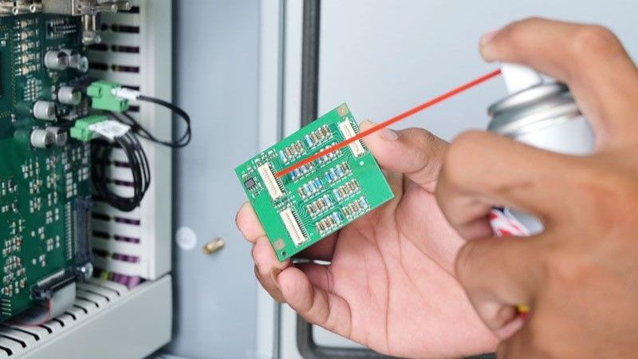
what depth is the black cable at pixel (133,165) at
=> Maybe 99.5 centimetres.
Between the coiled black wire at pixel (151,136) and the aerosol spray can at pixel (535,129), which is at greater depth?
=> The coiled black wire is further.
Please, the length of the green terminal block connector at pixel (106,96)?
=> My estimate is 3.4 centimetres.
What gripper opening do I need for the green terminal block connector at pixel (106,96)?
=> 2.4 centimetres wide.
